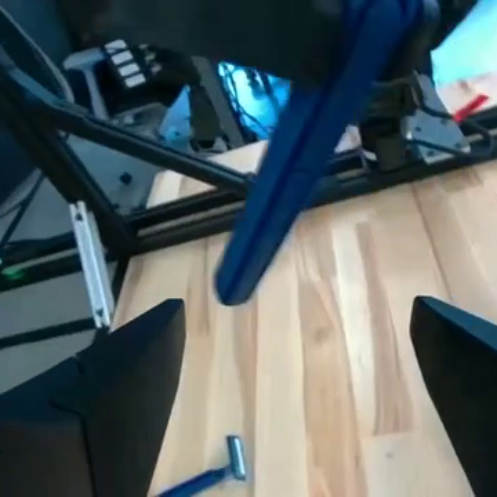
(1) Teleop check: in the wrist view, should I jog up or down to line up with the held razor near (308, 152), and how far? Use cm.
Solution: 4.3 up
